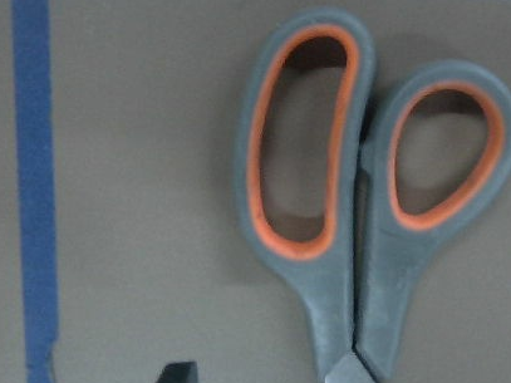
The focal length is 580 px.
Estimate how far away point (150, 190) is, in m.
0.168
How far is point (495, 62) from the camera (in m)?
0.168
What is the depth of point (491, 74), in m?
0.166
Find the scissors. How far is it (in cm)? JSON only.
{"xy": [355, 333], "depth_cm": 17.7}
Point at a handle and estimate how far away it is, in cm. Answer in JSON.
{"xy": [317, 264], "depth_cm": 16.8}
